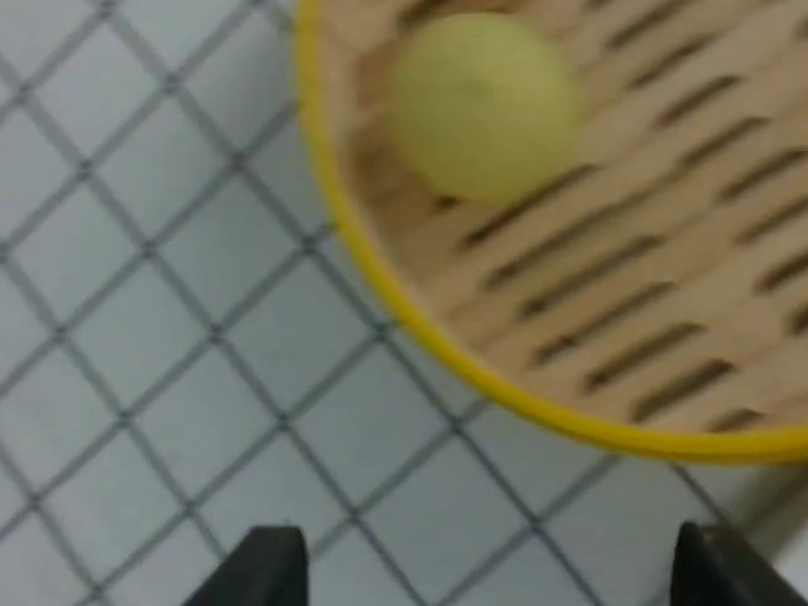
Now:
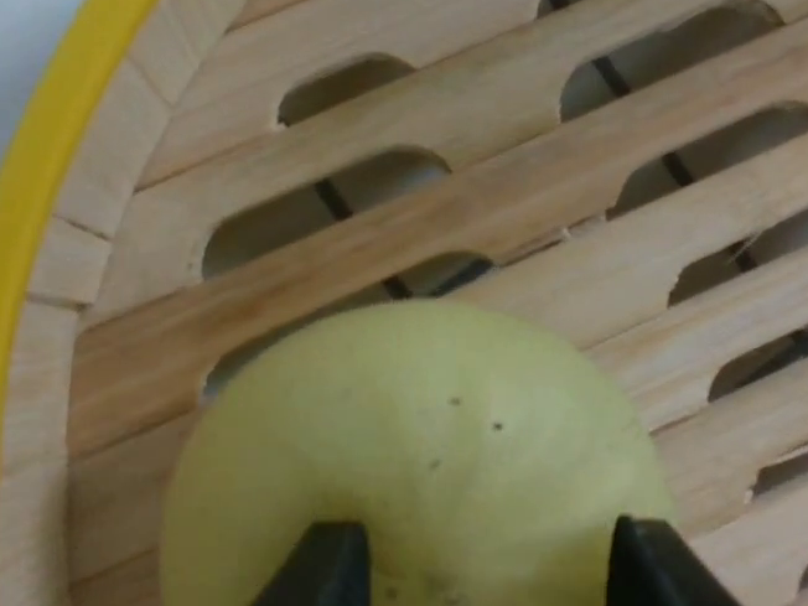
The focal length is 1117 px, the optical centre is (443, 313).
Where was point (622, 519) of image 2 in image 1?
on the gripper
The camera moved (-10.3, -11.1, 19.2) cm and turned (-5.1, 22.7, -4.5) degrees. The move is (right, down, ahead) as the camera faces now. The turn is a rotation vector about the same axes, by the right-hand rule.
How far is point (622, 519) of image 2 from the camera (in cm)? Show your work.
Match in image 1: it moves with the camera, so can't triangulate
Estimated depth ~ 11.7 cm
